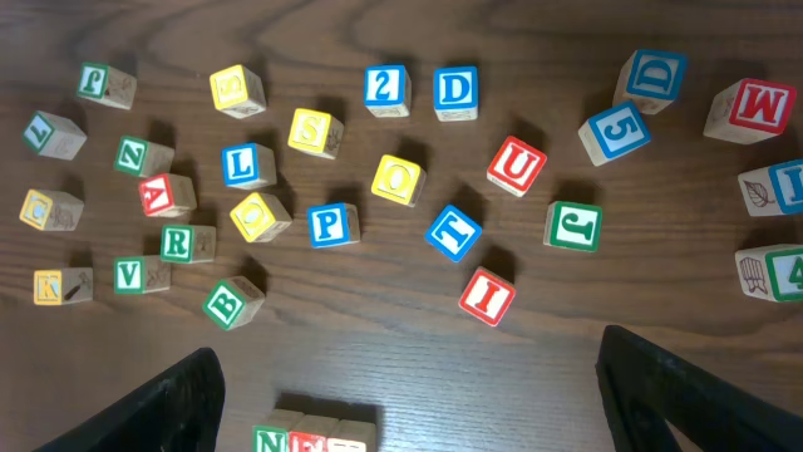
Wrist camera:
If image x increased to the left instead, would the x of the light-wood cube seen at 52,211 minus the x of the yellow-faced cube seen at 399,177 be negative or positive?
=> positive
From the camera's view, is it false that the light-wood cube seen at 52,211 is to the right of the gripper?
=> yes
